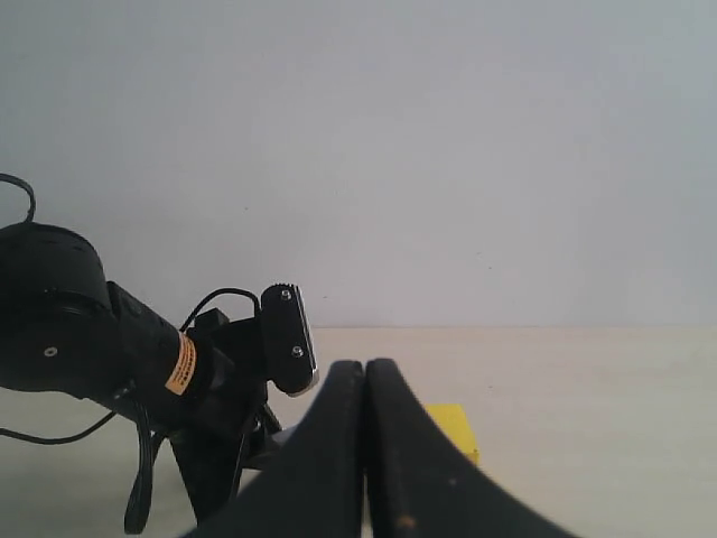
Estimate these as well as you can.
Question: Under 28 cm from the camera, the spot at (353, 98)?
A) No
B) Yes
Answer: A

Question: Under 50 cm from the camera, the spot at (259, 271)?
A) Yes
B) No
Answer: B

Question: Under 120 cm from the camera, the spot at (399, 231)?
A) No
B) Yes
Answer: B

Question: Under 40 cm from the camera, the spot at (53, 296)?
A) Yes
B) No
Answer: A

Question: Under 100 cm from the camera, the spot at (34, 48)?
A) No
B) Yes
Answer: B

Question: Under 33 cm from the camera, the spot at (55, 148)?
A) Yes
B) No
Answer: B

